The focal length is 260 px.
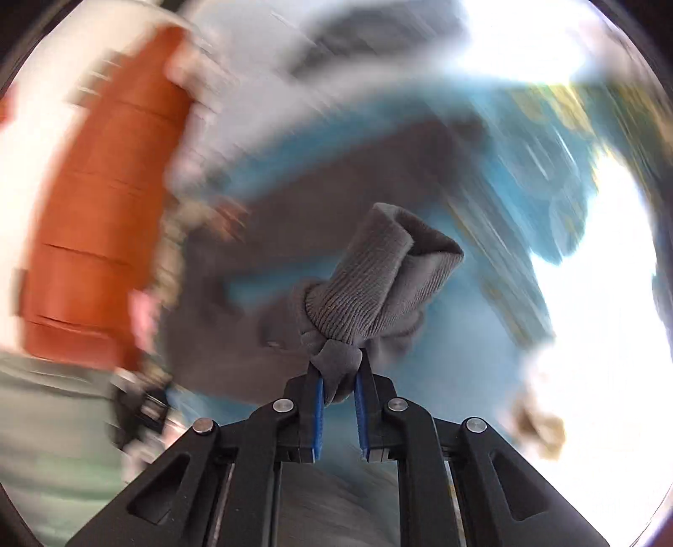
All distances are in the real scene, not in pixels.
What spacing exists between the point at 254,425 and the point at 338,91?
1.416ft

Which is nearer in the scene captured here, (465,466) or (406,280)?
(465,466)

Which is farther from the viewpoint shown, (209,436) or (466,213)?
(466,213)

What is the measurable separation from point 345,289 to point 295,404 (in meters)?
0.049

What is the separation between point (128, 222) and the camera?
2.408 feet

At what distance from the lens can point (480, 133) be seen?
0.209 m

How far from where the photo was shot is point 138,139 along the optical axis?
65.3 centimetres

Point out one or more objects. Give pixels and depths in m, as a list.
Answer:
- ribbed cuff (378,277): 0.102 m

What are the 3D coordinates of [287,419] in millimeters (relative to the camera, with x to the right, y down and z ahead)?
(-15, 40, 72)

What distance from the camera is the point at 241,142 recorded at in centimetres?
47.1

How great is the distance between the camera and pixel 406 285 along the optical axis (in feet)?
0.381

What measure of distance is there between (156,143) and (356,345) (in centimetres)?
112.3

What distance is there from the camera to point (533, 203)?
0.179 meters

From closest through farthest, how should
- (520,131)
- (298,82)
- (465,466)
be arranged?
(465,466), (520,131), (298,82)

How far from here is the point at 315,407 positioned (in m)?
0.079

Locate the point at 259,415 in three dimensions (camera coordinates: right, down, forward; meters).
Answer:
(-0.024, 0.040, 0.072)

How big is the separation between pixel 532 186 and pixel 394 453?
0.251 metres

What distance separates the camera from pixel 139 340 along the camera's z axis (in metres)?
0.839
